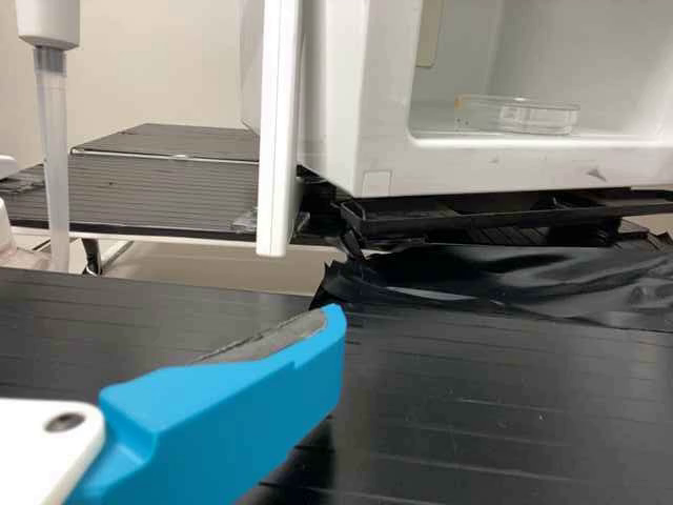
Range to point (x=493, y=27), in mm? Digits only.
=> 553
What's the depth to point (x=505, y=43), in mm? Digits only.
=> 547
Tell me if point (x=532, y=85) is beyond 900 millimeters from the camera.
=> no
Judging from the image, how far is point (x=493, y=27) from point (x=532, y=85), in mm? Digits only.
=> 99
